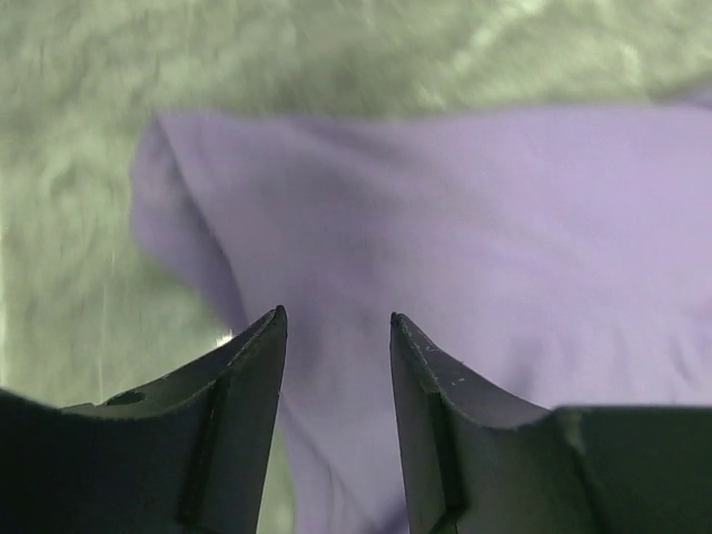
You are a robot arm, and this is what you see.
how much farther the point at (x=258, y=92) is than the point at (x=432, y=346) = 4.5 cm
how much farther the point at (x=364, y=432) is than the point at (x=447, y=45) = 3.8 cm
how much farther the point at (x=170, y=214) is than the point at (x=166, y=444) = 10.1 cm
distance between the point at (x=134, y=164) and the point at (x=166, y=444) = 12.4 cm
